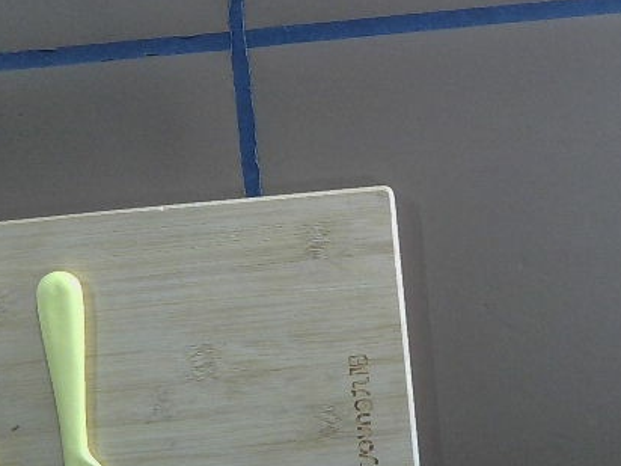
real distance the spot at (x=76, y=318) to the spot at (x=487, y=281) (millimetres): 216
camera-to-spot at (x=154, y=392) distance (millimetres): 380
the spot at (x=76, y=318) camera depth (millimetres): 375
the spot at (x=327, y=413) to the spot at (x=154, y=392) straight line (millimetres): 91
